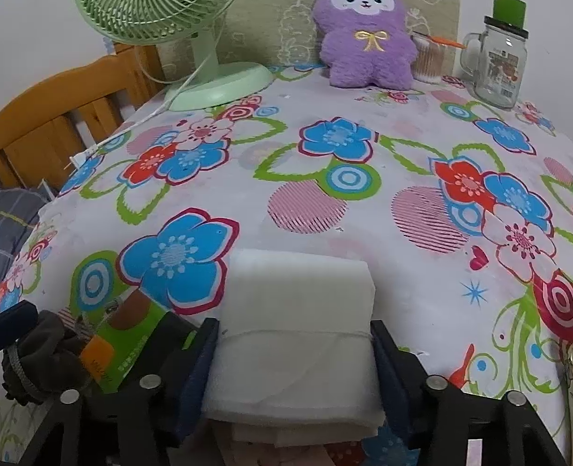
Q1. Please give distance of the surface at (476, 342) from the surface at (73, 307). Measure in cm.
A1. approximately 25 cm

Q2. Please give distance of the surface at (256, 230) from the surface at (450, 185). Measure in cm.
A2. approximately 15 cm

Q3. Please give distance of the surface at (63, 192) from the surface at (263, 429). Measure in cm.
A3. approximately 34 cm

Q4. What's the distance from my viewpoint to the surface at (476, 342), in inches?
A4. approximately 5 in

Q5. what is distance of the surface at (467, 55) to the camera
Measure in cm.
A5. approximately 33 cm

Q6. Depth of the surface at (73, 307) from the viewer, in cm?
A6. approximately 16 cm

